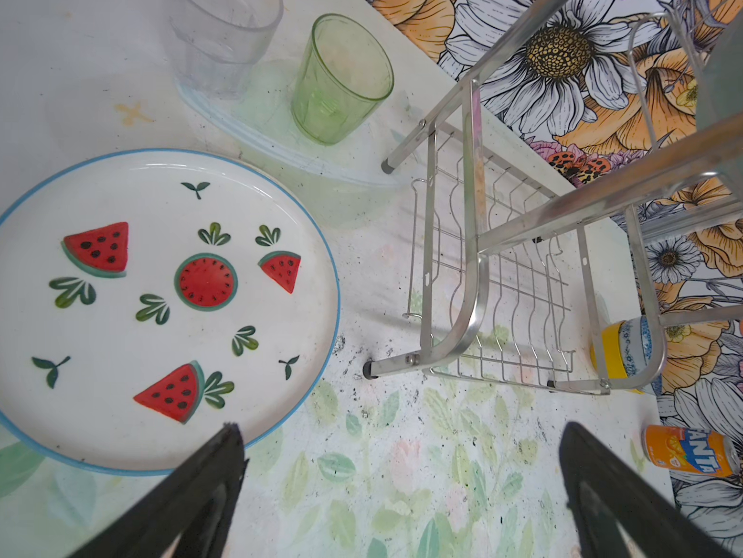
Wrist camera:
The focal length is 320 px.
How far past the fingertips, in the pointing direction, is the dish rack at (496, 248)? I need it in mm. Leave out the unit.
134
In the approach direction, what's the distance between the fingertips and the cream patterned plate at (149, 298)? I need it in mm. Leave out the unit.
123
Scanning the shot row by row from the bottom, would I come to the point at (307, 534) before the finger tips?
yes
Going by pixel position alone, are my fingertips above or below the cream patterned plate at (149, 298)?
below
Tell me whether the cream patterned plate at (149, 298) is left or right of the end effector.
left
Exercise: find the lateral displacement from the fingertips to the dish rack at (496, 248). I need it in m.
0.064 to the right
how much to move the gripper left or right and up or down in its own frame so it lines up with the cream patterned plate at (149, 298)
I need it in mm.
168 to the left; 30 down
